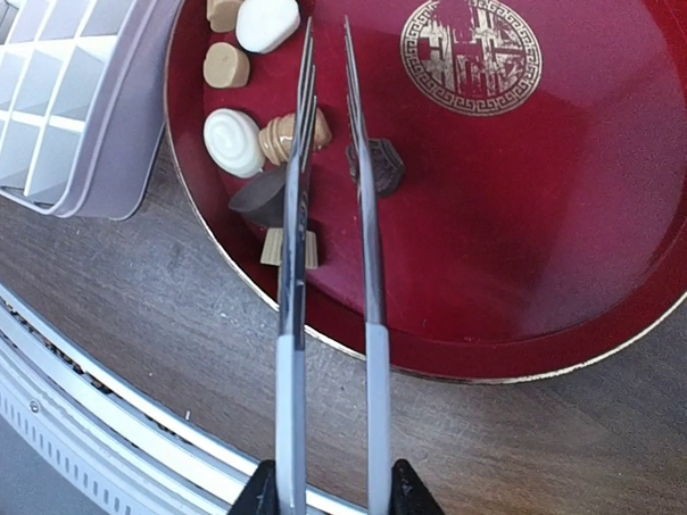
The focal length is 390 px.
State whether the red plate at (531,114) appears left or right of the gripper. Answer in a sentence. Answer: Relative to the gripper, the red plate is on the right.
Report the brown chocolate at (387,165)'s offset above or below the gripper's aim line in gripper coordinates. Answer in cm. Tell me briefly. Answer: Move 6.4 cm up.
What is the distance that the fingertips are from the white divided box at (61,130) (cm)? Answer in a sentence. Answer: The Euclidean distance from the gripper fingertips to the white divided box is 20.9 cm.
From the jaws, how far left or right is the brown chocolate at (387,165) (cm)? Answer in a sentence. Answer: The left/right displacement of the brown chocolate at (387,165) relative to the tool tip is 2.3 cm to the right.
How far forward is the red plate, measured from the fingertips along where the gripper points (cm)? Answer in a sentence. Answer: Along where the gripper points, the separation between its tips and the red plate is 10.7 cm.
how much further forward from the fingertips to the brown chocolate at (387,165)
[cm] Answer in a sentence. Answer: For the fingertips to be even with the brown chocolate at (387,165), the arm must advance 9.8 cm.
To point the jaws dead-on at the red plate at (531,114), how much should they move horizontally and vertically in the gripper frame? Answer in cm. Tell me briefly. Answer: Go 9.3 cm to the right and 9.2 cm up.
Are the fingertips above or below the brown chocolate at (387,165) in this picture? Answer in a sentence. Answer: In the picture, the fingertips are below the brown chocolate at (387,165).
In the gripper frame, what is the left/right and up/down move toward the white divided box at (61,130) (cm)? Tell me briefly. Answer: Go 14.7 cm to the left and 9.0 cm up.
